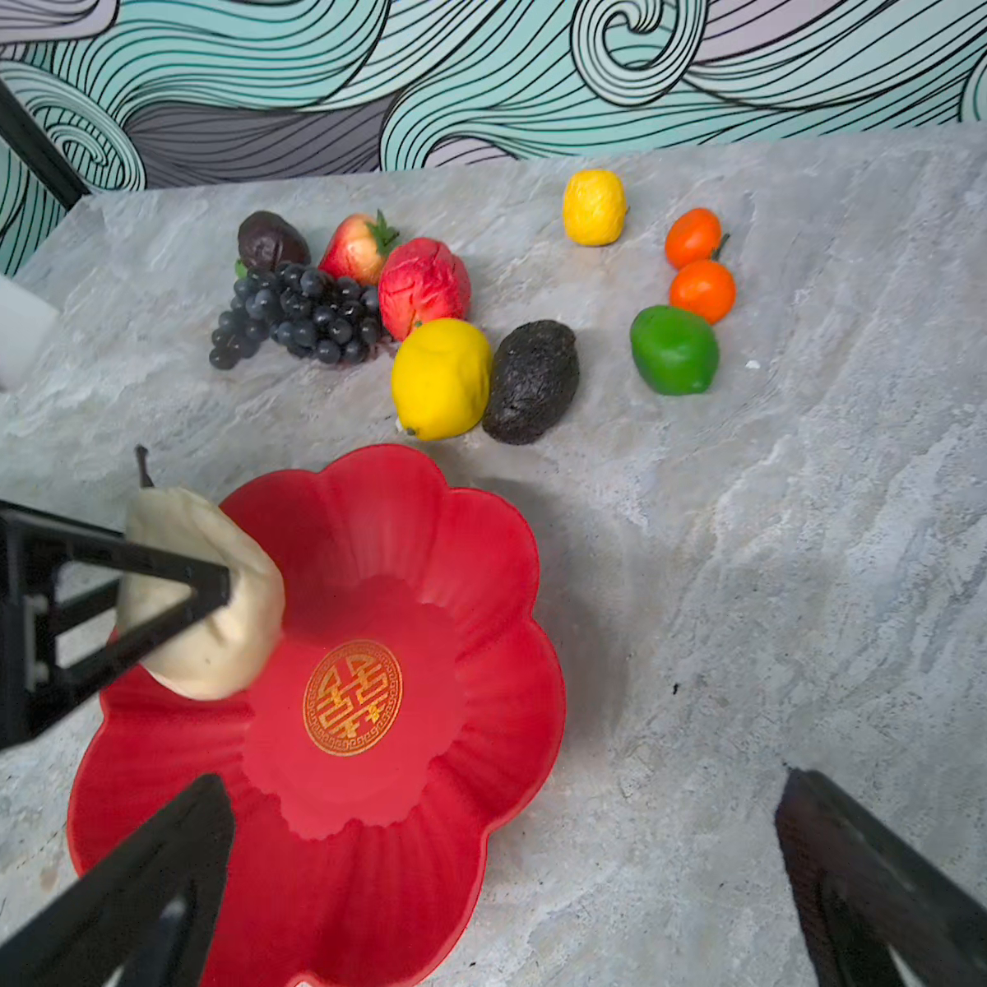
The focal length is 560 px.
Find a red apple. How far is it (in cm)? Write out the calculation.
Location: (423, 289)
Endpoints: (378, 300), (465, 269)
Span in pixels = √((465 − 378)² + (300 − 269)²) = 92 px
Physical span ≈ 6.8 cm
Depth = focal length × physical span ÷ span in pixels = 560 × 6.8 ÷ 92 = 41.4 cm
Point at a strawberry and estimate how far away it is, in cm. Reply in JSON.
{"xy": [363, 238], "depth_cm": 46.0}
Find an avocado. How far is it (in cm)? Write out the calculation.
Location: (533, 361)
Endpoints: (492, 375), (576, 390)
Span in pixels = √((576 − 492)² + (390 − 375)²) = 85 px
Physical span ≈ 5.4 cm
Depth = focal length × physical span ÷ span in pixels = 560 × 5.4 ÷ 85 = 35.6 cm
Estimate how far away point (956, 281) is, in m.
0.38
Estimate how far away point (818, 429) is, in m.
0.34
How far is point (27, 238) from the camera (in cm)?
70.1
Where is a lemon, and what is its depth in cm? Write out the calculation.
Location: (445, 354)
Endpoints: (441, 318), (441, 438)
Span in pixels = 438 − 318 = 120 px
Physical span ≈ 7.6 cm
Depth = focal length × physical span ÷ span in pixels = 560 × 7.6 ÷ 120 = 35.5 cm
